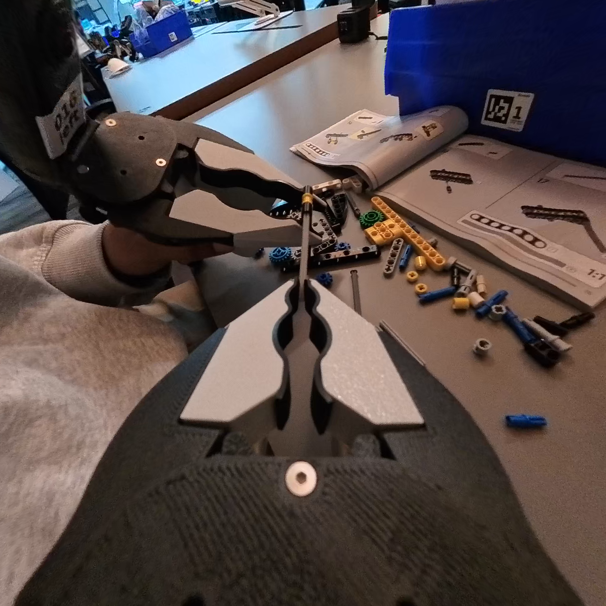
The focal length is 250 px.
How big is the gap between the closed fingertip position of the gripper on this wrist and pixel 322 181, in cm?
20.0

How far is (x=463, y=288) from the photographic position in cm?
17.1

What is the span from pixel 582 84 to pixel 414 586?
31.1 centimetres

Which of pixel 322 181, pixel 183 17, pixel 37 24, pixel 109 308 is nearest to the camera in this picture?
pixel 37 24

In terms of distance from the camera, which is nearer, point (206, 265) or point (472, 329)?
point (472, 329)

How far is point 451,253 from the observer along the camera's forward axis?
0.647 feet

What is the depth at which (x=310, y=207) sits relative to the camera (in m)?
0.17

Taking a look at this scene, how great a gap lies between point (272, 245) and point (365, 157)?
0.526 ft

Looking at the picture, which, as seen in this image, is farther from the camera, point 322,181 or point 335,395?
point 322,181

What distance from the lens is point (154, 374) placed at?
163 millimetres

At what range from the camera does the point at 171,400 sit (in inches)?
2.72

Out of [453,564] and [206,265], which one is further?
[206,265]

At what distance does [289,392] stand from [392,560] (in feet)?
0.14

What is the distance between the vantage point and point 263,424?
7.0 centimetres

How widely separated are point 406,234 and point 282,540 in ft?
0.70

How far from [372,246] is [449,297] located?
0.231 feet

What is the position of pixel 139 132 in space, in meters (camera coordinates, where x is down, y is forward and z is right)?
(-0.111, 0.166, -0.106)

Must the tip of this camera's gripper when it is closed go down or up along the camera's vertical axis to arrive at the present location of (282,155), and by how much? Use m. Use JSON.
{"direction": "up", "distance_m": 0.199}

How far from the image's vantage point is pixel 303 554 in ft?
0.13

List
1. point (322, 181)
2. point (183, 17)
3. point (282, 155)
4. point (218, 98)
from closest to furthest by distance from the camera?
point (322, 181), point (282, 155), point (218, 98), point (183, 17)

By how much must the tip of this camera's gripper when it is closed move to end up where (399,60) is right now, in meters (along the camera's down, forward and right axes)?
(-0.256, 0.131, 0.108)

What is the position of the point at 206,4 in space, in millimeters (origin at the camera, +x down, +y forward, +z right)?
(-4545, 3868, -1472)

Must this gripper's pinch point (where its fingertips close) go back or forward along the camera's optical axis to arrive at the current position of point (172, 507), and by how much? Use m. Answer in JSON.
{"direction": "back", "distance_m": 0.107}

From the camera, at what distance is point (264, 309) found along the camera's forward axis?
10.5cm

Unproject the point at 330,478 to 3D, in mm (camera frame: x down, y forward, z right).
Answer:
(34, 50, 5)

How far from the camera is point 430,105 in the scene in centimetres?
29.0

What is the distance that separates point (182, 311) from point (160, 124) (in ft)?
0.51
